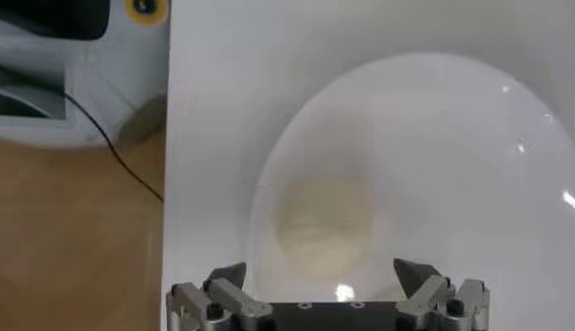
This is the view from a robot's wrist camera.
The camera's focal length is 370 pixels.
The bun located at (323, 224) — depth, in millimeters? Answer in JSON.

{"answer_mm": 300}

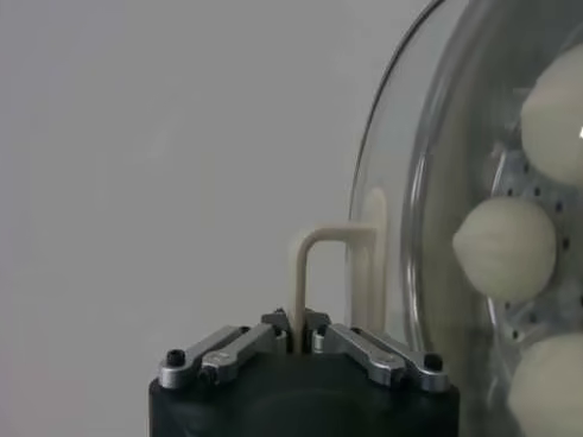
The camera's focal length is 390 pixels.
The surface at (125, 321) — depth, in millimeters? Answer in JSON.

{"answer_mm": 493}

